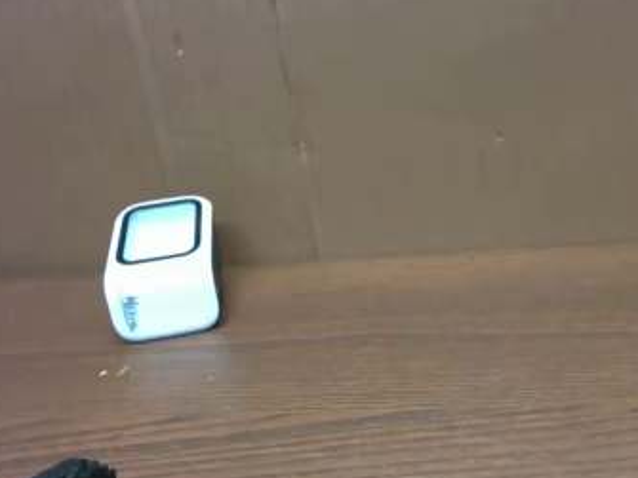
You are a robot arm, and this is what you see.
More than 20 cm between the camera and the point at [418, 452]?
yes

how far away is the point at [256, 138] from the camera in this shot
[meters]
0.627 m

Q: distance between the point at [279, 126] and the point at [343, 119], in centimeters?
6.5 cm

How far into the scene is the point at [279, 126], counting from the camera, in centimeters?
61.8 cm

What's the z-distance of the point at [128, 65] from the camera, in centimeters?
62.8 cm

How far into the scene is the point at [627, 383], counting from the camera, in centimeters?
38.3 cm

